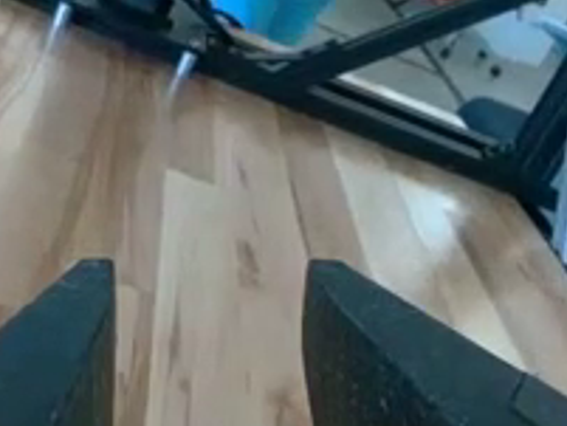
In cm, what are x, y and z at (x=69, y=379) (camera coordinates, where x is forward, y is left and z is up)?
(7.2, 1.7, -1.3)

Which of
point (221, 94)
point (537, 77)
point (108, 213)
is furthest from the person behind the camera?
point (537, 77)

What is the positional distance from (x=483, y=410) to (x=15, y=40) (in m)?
0.61

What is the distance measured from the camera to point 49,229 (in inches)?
17.18

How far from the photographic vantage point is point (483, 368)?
8.2 centimetres

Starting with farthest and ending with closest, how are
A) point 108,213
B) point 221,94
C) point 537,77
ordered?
point 537,77
point 221,94
point 108,213

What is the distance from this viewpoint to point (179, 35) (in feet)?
2.42

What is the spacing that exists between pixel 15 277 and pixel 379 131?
466mm

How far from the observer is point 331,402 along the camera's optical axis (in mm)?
99

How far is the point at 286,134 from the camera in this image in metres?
0.71

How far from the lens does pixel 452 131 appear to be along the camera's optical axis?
84.6cm

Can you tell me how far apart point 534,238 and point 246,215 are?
299 mm

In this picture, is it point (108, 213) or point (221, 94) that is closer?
point (108, 213)

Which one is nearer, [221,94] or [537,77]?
[221,94]

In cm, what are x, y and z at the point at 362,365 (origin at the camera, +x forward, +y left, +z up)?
(8.9, -0.7, -1.4)

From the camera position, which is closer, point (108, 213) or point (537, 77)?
point (108, 213)

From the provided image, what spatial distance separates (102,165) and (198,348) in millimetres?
158

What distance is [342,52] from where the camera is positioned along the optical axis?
0.77 metres

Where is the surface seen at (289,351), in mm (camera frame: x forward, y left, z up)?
(442, -1, -64)

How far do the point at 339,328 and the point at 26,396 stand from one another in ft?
0.12

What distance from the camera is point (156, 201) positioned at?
20.27 inches

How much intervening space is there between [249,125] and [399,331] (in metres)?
0.61

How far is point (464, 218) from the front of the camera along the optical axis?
72.4 cm
